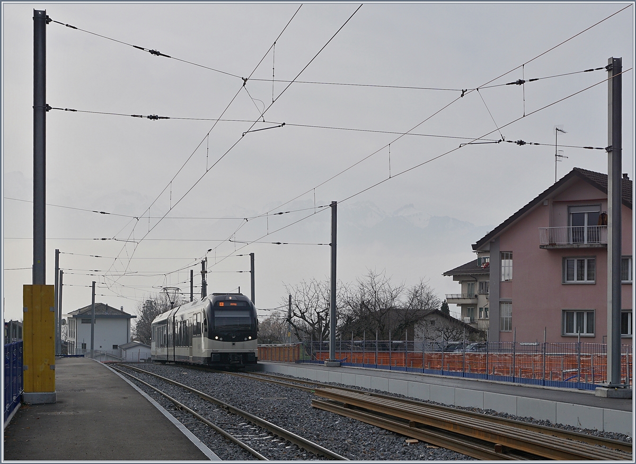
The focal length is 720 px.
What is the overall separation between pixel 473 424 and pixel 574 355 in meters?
8.97

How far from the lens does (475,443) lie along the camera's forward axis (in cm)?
1088

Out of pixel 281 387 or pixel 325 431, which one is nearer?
pixel 325 431

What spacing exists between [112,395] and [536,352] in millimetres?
11372

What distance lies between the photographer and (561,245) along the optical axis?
36.1 metres

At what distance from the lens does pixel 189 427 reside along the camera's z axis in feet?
41.9

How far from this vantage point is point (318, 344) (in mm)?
37344

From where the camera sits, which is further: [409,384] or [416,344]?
[416,344]

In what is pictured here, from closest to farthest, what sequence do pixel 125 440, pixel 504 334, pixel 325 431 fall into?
pixel 125 440
pixel 325 431
pixel 504 334

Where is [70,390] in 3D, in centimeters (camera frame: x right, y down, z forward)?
(-640, 410, 1870)

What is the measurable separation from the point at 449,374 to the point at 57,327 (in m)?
43.3

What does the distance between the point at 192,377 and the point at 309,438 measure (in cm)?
1568

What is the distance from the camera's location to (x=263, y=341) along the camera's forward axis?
2746 inches

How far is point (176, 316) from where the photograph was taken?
125 ft

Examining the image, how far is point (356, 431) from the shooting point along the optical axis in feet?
40.8

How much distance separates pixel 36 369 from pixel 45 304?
133 cm

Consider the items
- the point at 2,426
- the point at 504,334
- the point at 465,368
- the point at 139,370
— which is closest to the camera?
the point at 2,426

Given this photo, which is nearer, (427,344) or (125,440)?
(125,440)

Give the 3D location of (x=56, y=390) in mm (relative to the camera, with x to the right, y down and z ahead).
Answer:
(-6746, 4096, 18688)

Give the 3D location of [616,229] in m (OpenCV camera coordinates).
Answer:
(6.54, -0.05, 15.84)

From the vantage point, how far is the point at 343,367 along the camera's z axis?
94.6ft

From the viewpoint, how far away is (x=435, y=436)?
11.0 m

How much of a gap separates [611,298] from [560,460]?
7570 millimetres
